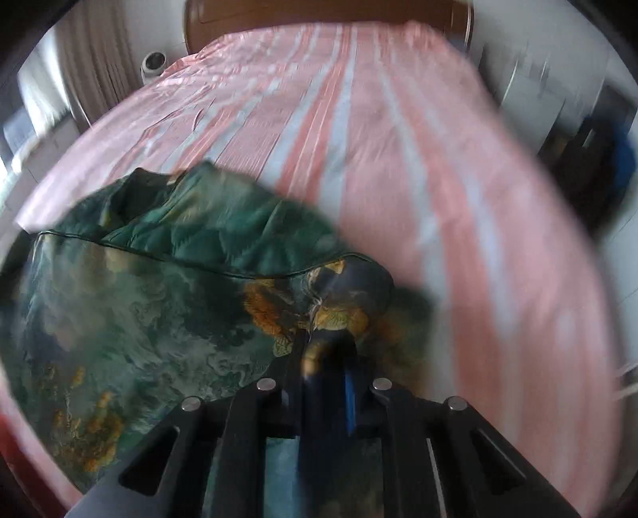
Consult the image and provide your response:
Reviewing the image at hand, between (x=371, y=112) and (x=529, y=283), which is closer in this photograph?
(x=529, y=283)

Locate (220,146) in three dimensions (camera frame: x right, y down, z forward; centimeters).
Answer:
(-16.2, -20.3, 32.2)

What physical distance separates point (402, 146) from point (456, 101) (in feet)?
1.447

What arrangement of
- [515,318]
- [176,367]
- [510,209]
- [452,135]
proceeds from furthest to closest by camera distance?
1. [452,135]
2. [510,209]
3. [515,318]
4. [176,367]

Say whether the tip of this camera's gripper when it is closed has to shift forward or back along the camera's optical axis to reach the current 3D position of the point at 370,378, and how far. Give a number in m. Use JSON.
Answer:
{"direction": "back", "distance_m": 0.047}

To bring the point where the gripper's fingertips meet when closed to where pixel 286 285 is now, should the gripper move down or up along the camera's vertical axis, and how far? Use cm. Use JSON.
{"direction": "up", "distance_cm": 3.0}

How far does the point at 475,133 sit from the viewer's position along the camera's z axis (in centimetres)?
37.6

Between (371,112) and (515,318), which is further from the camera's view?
(371,112)

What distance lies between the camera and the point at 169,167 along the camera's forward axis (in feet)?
0.979

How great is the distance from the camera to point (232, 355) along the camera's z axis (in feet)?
0.487

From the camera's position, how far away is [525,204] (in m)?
0.264

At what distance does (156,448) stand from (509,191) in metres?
0.443

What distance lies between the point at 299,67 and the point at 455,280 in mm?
810

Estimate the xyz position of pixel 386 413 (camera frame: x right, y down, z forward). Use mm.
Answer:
(19, 43, 66)

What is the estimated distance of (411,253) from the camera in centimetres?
22.9

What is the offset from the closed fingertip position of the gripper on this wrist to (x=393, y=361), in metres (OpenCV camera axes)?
(0.053, 0.031, 0.050)

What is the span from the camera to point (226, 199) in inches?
8.10

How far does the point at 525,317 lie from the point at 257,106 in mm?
565

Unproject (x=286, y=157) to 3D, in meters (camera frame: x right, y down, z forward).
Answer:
(-0.049, -0.158, 0.301)

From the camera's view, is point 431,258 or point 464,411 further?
point 431,258

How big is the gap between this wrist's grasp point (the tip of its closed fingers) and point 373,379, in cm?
5.0

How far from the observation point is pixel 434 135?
14.05 inches

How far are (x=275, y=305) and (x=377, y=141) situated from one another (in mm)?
305

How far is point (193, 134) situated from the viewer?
13.69 inches

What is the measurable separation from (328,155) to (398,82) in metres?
0.524

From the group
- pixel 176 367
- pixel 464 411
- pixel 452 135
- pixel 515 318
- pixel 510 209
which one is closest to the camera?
pixel 464 411

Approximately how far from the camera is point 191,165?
0.297m
